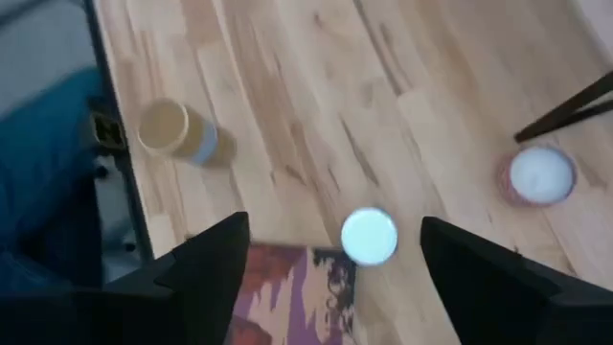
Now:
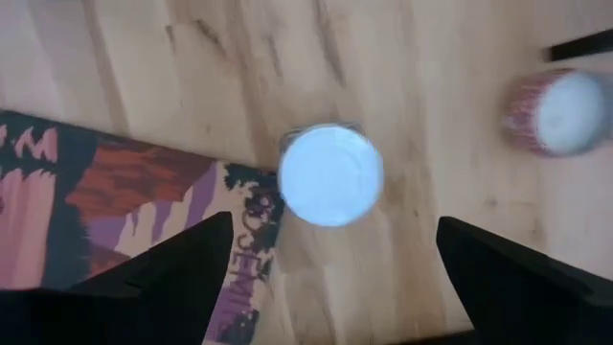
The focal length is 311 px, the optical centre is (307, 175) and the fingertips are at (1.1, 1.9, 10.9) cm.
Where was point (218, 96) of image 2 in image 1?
[303, 208]
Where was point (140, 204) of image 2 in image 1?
[261, 283]
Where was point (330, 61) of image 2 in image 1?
[368, 175]
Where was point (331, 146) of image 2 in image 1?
[368, 221]
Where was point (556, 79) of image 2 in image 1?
[518, 154]
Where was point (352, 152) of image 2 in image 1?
[382, 222]
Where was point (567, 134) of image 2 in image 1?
[548, 189]
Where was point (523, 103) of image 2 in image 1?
[504, 173]
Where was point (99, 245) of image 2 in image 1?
[236, 316]
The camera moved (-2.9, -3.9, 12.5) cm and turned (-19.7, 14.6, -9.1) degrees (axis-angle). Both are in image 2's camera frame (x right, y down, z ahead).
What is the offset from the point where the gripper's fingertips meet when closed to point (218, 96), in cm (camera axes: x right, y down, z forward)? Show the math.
Match in image 1: (303, 208)
Lens distortion: small
Corrected for the turn = (303, 208) rotated by (19.7, -14.6, 9.1) degrees = (223, 91)
Disparity in x = 223 - 218 = 5 px, too small to triangulate
Estimated depth ≈ 23.3 cm
Right of the camera = (x - centre x) · depth / focal length = (218 - 307) · 23.3 / 311 = -6.7 cm
Down from the camera = (y - centre y) · depth / focal length = (96 - 175) · 23.3 / 311 = -5.9 cm
Offset = (right, down, depth) - fingertips = (-6.7, -5.9, 23.3) - (1.1, 1.9, 10.9) = (-7.8, -7.8, 12.4) cm
Between the fingers? no
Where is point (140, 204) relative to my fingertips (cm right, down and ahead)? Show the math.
Match in image 1: (261, 283)
Lens distortion: small
Corrected for the turn = (261, 283) rotated by (19.7, -14.6, 9.1) degrees = (171, 161)
Disparity in y = 161 - 204 = -43 px
Pixels from centre = 161 - 175 = -14 px
Depth = (focal length · move down - pixels from centre · move ahead) / disparity = (311 · (-3.9) - (-14) · 12.5) / (-43) = (-1212.9 - (-175)) / (-43) = -1037.9 / (-43) = 24.1 cm
Right of the camera = (x - centre x) · depth / focal length = (140 - 307) · 24.1 / 311 = -12.9 cm
Down from the camera = (y - centre y) · depth / focal length = (204 - 175) · 24.1 / 311 = 2.2 cm
Offset = (right, down, depth) - fingertips = (-12.9, 2.2, 24.1) - (1.1, 1.9, 10.9) = (-14.0, 0.3, 13.2) cm
Between the fingers? no
